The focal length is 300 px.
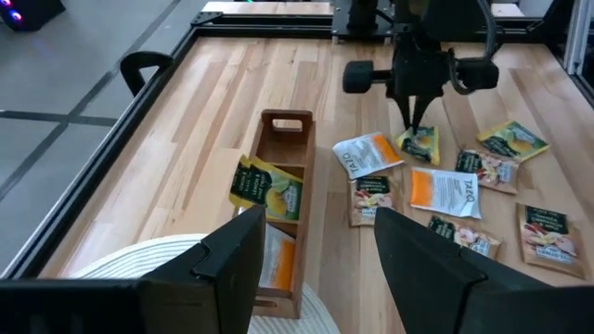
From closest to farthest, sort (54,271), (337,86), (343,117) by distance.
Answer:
(54,271) < (343,117) < (337,86)

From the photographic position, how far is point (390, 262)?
93 mm

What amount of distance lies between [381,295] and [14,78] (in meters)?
2.932

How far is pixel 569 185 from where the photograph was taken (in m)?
0.381

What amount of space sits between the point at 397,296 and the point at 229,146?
39.8 cm

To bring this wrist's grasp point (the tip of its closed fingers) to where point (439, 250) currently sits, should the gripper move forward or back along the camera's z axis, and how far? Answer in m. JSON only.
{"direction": "back", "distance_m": 0.037}

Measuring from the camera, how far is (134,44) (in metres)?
2.373

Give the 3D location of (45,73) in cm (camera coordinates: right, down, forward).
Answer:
(-184.6, -69.8, 216.9)

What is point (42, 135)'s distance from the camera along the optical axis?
1742 millimetres

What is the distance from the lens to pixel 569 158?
409 mm

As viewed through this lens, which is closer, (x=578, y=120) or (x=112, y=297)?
(x=112, y=297)

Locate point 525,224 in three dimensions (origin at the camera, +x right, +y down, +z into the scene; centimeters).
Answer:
(26.4, 6.4, 34.6)

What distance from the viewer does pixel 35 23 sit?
261.5 centimetres

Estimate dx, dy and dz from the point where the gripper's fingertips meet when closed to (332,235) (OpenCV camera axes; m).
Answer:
(0.030, 0.059, 0.245)

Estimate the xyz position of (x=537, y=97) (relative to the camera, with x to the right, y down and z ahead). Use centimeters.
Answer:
(39.5, -11.8, 49.2)

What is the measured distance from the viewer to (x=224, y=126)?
484mm

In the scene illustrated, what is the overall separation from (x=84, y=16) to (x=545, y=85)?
353.3cm

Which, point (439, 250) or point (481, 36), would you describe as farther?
point (481, 36)

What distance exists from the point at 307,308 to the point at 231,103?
1.179 feet

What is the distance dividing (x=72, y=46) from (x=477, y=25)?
3.035m

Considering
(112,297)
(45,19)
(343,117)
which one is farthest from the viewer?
(45,19)

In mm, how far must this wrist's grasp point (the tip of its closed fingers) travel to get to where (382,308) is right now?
238

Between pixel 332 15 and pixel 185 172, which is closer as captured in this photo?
pixel 185 172

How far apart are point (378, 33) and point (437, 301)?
0.635m

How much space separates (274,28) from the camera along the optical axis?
65.3 centimetres

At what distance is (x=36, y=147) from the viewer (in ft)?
5.517

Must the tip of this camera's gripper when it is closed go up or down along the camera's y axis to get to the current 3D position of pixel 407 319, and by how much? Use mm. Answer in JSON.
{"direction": "down", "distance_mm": 23}
